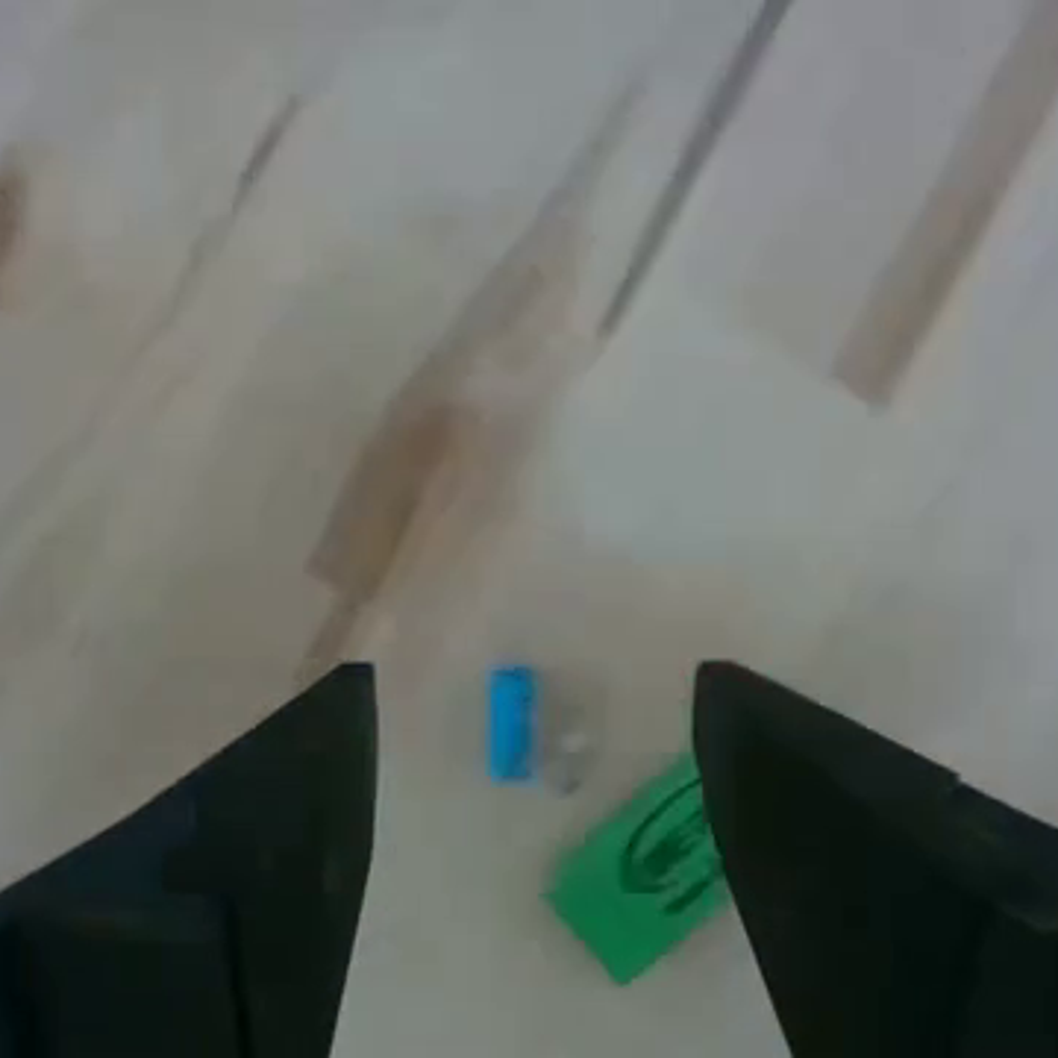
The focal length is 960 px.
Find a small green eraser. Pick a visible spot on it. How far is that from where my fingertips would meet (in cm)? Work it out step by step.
Where the fingertips would meet: at (541, 700), depth ~ 11.0 cm
Small green eraser: at (636, 891), depth ~ 14.0 cm
Forward = object depth - fingertip depth = 14.0 - 11.0 = 3.0 cm
Right of the fingertips ~ 1.7 cm
Down from the fingertips ~ 3.4 cm
Total distance = sqrt(forward**2 + right**2 + down**2) = sqrt(3.0**2 + 1.7**2 + 3.4**2) = 4.8 cm
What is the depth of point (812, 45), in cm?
13.7
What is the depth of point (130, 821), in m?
0.068
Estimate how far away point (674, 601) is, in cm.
14.0
